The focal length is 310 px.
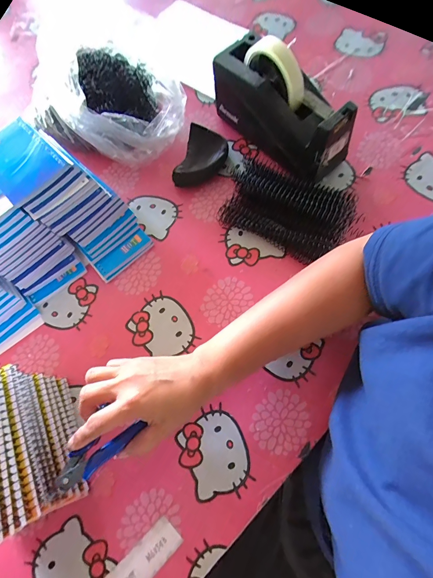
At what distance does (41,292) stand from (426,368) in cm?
43.2

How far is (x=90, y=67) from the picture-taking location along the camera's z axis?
1.429ft

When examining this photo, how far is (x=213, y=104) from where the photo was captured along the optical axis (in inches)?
19.74

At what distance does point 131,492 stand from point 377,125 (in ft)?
1.918

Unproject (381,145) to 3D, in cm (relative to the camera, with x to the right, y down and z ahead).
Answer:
(24.4, -21.1, 45.4)

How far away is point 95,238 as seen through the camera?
0.408 meters

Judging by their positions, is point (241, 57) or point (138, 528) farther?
point (241, 57)

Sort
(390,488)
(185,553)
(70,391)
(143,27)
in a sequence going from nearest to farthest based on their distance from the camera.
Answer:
1. (390,488)
2. (185,553)
3. (70,391)
4. (143,27)

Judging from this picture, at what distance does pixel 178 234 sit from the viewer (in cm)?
43.6

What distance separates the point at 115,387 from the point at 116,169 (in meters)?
0.348

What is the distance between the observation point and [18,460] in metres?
0.261

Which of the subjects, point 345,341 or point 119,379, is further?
point 345,341

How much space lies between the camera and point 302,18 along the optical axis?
0.617 m

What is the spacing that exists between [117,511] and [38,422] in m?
0.127

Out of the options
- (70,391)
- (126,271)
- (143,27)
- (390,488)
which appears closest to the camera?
(390,488)

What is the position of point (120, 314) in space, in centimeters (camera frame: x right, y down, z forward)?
(-12.5, 3.4, 40.1)

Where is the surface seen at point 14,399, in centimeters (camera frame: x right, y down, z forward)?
(-18.8, 10.2, 28.5)

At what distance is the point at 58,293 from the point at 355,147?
471 millimetres

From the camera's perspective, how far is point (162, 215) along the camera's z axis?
447 millimetres

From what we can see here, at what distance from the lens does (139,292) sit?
40.8 cm

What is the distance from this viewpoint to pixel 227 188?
44.9cm

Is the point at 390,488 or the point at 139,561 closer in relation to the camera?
the point at 390,488

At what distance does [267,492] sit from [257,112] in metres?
0.459
